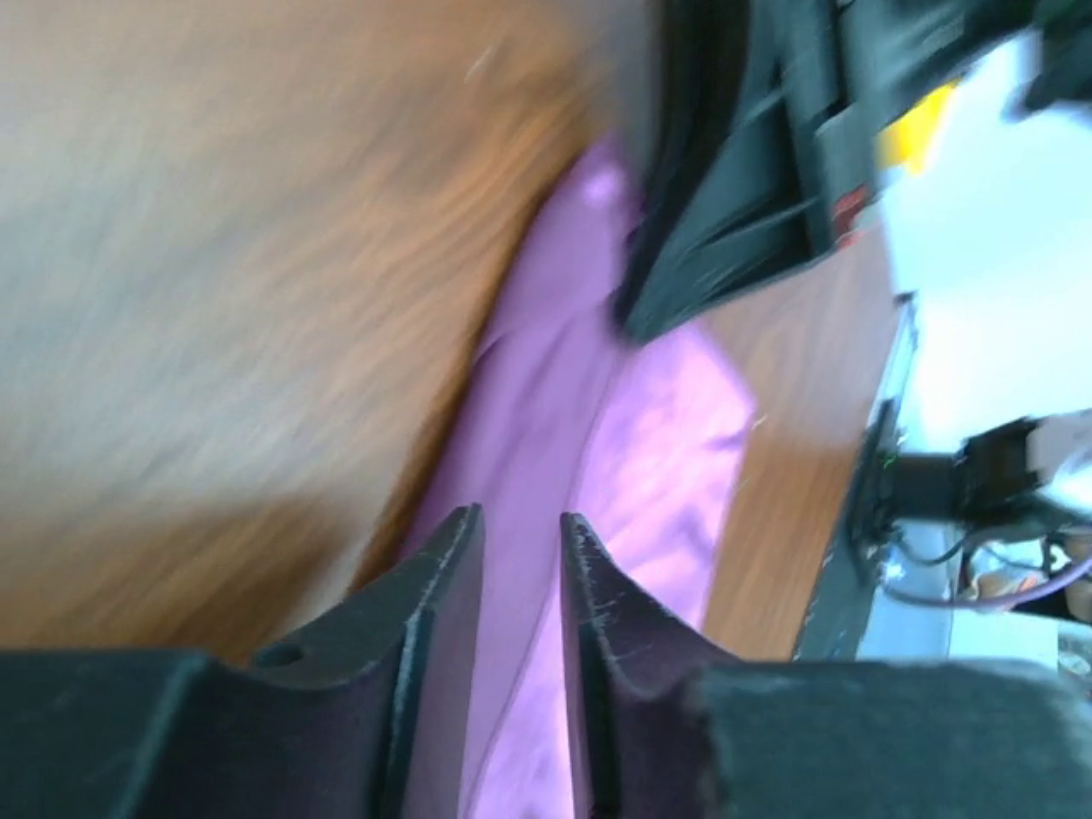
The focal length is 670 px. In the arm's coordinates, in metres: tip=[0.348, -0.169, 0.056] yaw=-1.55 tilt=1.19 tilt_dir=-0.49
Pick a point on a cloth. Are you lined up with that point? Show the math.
Cloth: at (592, 425)
Going straight down, the gripper lands at: (399, 517)
Error right in the image: about 0.085 m
Error up in the image: about 0.030 m
Image right, in the arm's axes = (cos(yaw), sin(yaw)) = (cos(-1.55), sin(-1.55)) = (0.021, -1.000)
Image up, in the arm's axes = (-sin(yaw), cos(yaw)) = (1.000, 0.021)
Move = error right * image right + error up * image up = 0.085 * (0.021, -1.000) + 0.030 * (1.000, 0.021) = (0.032, -0.084) m
Goal = tip + move = (0.348, -0.169) + (0.032, -0.084) = (0.380, -0.253) m
Length of the move = sqrt(0.032^2 + (-0.084)^2) = 0.090 m
Lined up (within 0.02 m)? 0.090 >= 0.02, so no
